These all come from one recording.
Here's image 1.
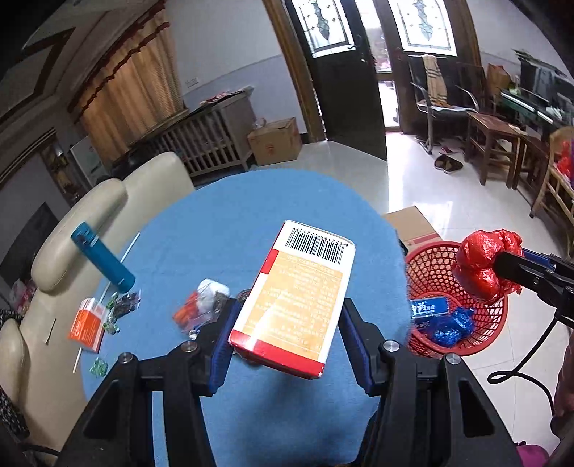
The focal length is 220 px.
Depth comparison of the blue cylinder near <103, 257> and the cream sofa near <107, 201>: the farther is the cream sofa.
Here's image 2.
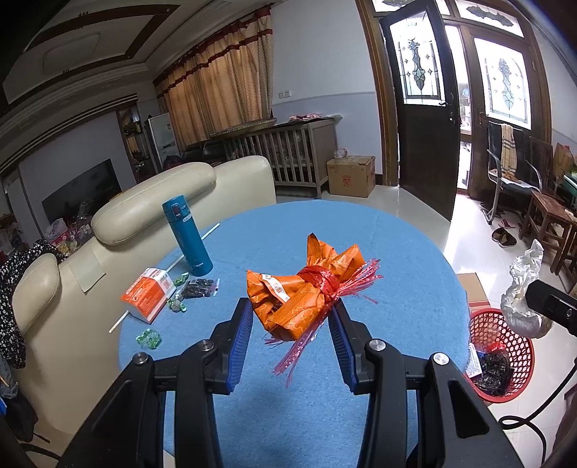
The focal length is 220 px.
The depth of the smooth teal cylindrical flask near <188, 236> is 48.7 centimetres.
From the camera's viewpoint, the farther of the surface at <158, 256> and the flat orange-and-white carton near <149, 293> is the surface at <158, 256>.
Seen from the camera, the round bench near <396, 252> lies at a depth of 49.1 centimetres.
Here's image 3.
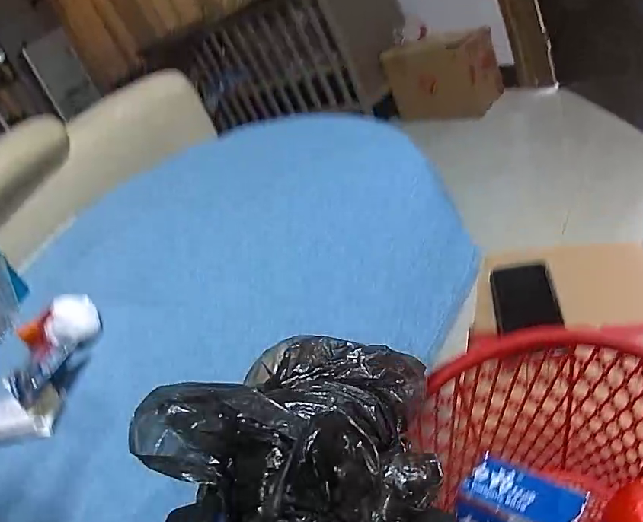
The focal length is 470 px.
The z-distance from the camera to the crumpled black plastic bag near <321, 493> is 8.8 centimetres.
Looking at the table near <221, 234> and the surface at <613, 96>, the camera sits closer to the table near <221, 234>.
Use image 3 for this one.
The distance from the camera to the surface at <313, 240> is 39.4 centimetres.
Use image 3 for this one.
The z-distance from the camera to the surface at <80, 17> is 350.9 centimetres.
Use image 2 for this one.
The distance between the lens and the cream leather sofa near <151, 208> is 59.3 centimetres.
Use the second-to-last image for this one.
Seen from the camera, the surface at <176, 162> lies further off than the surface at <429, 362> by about 330.9 centimetres.
